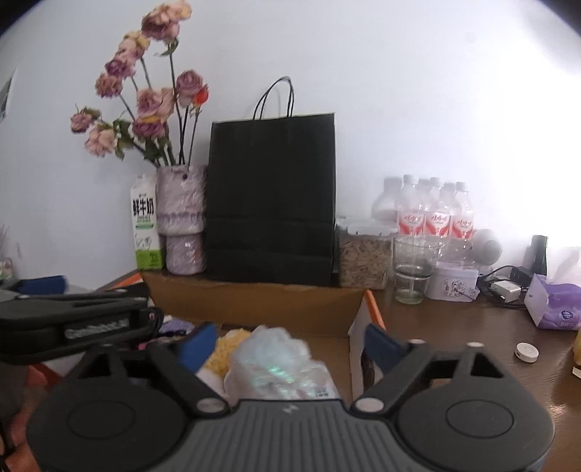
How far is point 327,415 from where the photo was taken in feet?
0.17

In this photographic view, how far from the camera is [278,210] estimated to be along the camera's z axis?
50.1cm

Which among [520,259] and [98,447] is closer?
[98,447]

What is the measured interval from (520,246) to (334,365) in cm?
60.9

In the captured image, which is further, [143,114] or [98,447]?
[143,114]

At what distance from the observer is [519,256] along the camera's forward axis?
20.38 inches

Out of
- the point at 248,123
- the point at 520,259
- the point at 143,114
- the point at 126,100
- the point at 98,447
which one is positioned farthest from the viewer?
the point at 126,100

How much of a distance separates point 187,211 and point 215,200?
70 millimetres

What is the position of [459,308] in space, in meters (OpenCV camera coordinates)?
(0.310, 0.085, 0.424)

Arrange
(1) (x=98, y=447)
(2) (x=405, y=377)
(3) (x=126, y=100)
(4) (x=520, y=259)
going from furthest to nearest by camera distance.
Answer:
(3) (x=126, y=100)
(4) (x=520, y=259)
(2) (x=405, y=377)
(1) (x=98, y=447)

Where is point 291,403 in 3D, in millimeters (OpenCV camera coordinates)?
(0, 33, 57)

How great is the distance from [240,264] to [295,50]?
0.51 metres

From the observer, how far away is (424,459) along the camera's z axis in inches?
1.43

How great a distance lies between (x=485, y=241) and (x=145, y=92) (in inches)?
29.54

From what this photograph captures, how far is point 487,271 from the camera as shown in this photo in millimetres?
502

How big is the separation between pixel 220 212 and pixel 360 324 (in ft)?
1.17

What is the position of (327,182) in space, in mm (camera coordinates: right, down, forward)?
(64, -142, 461)

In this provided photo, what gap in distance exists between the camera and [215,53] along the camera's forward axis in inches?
20.26

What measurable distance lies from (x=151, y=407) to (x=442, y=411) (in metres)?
0.07

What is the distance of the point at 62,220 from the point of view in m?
0.77

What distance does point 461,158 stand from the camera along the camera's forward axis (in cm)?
49.2

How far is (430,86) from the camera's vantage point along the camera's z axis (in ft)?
1.50
